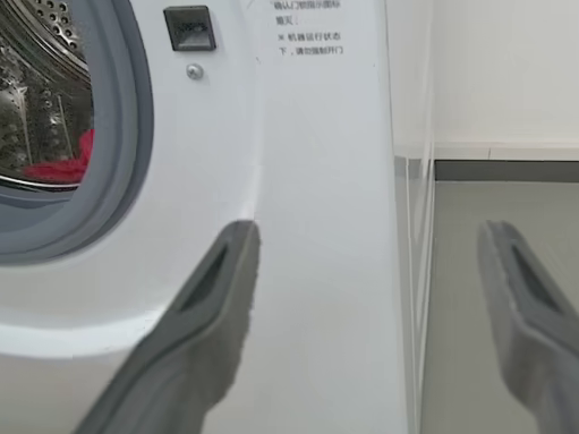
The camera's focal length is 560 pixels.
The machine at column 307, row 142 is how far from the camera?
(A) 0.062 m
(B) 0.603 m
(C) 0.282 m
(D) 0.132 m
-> C
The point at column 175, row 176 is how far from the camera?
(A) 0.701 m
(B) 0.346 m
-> B
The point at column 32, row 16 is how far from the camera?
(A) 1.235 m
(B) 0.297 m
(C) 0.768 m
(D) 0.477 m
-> C
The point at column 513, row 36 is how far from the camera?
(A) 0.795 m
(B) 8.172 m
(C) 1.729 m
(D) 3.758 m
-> A
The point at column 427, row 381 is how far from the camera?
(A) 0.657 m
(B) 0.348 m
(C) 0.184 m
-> A
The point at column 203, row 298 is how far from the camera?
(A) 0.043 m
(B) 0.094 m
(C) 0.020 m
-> B
